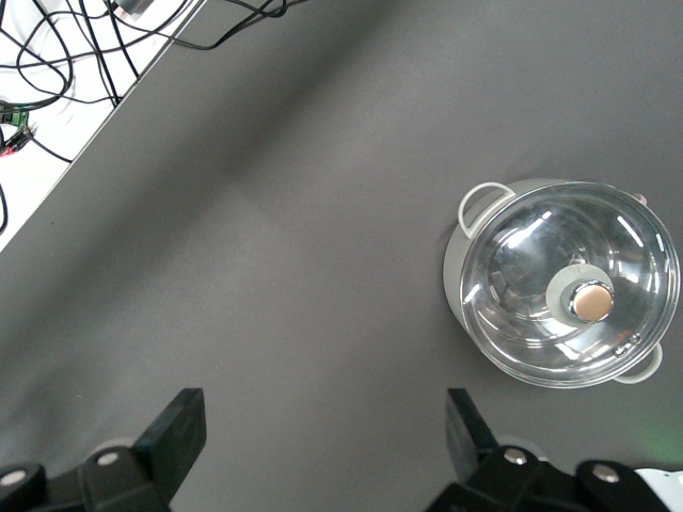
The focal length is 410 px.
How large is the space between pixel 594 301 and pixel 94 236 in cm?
68.5

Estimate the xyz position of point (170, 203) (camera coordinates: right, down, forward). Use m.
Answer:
(-0.264, -0.082, 0.623)

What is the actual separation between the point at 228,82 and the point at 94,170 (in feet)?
0.816

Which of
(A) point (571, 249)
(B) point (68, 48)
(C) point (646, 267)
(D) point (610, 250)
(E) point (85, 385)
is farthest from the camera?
(E) point (85, 385)

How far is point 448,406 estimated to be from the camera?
143mm

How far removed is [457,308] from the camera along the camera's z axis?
1.746 feet

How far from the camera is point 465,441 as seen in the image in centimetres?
12.1

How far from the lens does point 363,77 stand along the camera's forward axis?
1.872 ft

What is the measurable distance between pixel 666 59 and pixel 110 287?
2.815ft

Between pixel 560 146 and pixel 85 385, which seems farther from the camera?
pixel 85 385

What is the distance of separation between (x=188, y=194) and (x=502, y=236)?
0.453 meters

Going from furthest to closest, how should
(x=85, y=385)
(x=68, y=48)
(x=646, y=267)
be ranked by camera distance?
1. (x=85, y=385)
2. (x=68, y=48)
3. (x=646, y=267)

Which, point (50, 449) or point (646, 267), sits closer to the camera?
point (646, 267)

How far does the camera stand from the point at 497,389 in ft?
2.058

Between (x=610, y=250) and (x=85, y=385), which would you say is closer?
(x=610, y=250)

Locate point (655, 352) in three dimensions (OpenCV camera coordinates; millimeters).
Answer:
(357, 109, 469)

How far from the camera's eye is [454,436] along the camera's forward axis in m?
0.138

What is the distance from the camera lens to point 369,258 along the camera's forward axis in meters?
0.611

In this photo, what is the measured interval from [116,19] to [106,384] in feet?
1.857

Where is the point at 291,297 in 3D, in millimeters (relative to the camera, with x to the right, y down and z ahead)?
(-80, 60, 630)

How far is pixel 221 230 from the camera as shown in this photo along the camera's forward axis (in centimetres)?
62.3

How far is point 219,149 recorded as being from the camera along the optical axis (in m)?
0.603

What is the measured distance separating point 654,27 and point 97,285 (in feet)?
2.868
